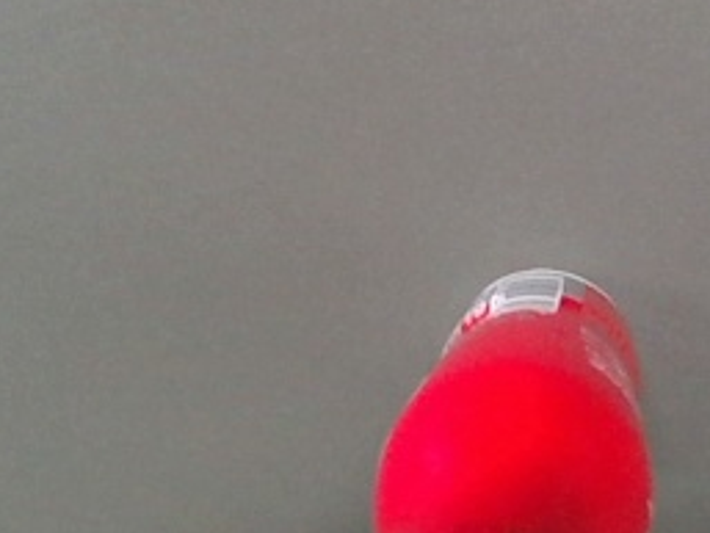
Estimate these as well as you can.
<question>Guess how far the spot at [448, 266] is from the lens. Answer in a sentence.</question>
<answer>Relative to the camera, the spot at [448, 266] sits at a depth of 30 cm.</answer>
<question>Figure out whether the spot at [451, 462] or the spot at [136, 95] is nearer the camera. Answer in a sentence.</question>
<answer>Looking at the spot at [136, 95] and the spot at [451, 462], what sits nearer the lens is the spot at [451, 462].</answer>
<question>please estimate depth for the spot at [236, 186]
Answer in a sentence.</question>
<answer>In camera coordinates, the spot at [236, 186] has a depth of 31 cm.</answer>
